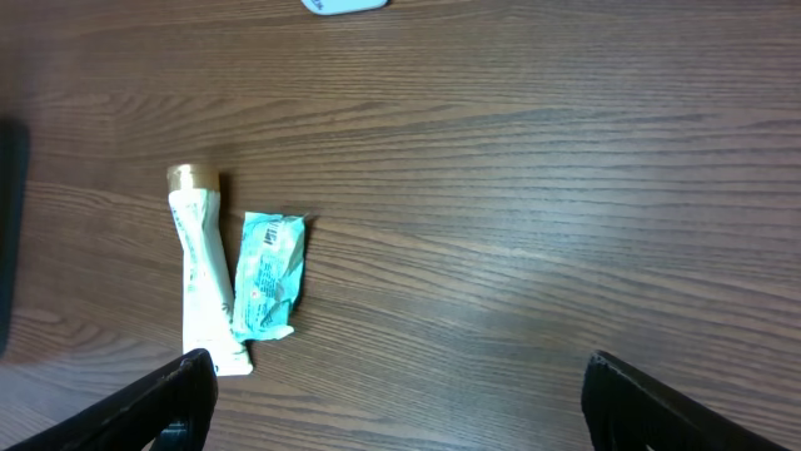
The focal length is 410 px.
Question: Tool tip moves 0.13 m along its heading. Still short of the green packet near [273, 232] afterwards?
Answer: yep

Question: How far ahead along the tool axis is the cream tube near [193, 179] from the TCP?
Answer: It's 0.306 m.

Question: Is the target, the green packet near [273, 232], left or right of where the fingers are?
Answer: My answer: left.

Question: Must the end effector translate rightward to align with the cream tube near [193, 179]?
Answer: nope

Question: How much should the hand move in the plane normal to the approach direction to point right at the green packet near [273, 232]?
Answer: The gripper should go 0.114 m to the left and 0.089 m down.

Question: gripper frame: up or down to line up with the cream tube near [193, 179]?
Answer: In the tool frame, pointing straight at the cream tube near [193, 179] requires the gripper to move down.

